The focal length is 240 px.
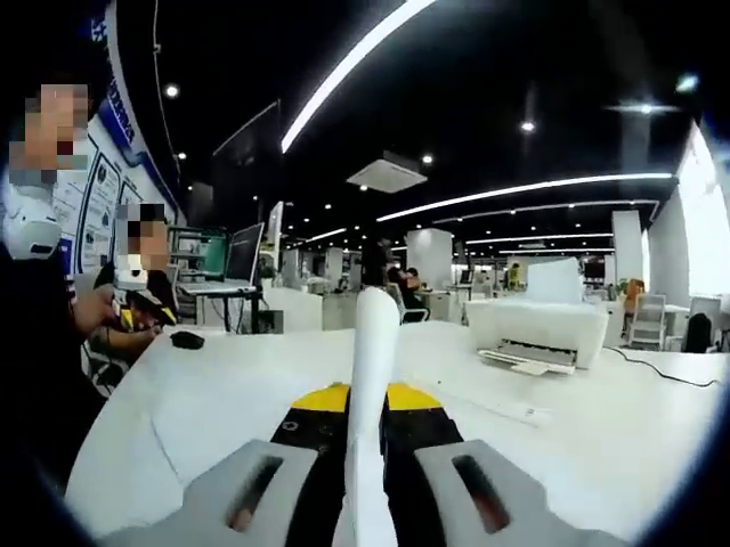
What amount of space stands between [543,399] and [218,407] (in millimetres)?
535

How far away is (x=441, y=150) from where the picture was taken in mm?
2996

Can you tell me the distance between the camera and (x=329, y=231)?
17.612ft

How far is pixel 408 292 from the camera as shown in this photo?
3.047m

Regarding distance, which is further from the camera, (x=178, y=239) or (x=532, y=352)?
(x=178, y=239)

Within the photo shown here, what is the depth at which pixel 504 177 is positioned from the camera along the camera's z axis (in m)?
3.341

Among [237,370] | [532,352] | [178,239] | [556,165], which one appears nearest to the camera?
[237,370]

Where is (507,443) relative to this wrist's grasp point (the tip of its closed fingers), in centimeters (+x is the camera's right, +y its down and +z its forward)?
(16.8, 15.7, 8.2)

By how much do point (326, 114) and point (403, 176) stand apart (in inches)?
58.12

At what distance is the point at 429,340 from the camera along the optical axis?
78.5cm

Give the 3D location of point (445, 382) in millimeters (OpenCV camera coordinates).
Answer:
(160, 211, 431)

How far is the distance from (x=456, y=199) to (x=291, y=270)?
132.57 inches

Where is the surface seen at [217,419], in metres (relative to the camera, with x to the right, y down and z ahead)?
(-0.199, 0.192, 0.234)

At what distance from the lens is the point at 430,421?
71 millimetres

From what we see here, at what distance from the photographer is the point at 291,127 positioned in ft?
7.135

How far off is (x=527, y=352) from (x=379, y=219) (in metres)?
5.058

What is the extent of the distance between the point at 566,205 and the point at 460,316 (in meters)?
3.447

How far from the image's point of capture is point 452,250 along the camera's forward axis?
553.1 cm

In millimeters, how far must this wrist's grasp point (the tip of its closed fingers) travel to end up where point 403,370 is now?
411

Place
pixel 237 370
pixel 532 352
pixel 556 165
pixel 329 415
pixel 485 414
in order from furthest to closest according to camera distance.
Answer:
pixel 556 165, pixel 532 352, pixel 237 370, pixel 485 414, pixel 329 415

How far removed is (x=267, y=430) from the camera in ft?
0.797

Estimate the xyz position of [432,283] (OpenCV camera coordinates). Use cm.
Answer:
(156.8, 13.8, 544.0)

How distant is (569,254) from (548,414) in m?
6.639

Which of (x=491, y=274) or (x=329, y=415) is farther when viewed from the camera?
(x=491, y=274)

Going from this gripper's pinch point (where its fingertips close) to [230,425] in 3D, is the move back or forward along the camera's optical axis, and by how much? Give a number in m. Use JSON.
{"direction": "forward", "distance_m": 0.105}

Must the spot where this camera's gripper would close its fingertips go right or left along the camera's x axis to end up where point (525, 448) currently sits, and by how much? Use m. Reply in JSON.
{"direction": "right", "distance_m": 0.187}

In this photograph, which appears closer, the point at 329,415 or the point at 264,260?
the point at 329,415
